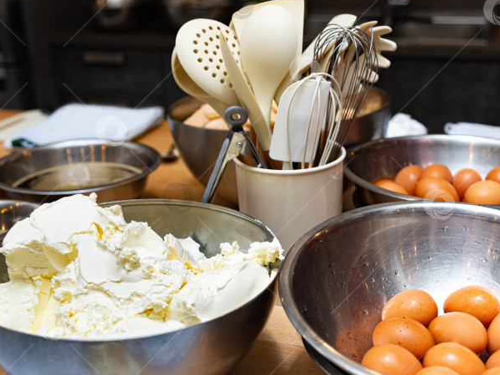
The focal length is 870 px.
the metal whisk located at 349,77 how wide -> 7.2 centimetres
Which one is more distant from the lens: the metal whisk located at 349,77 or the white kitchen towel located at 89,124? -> The white kitchen towel
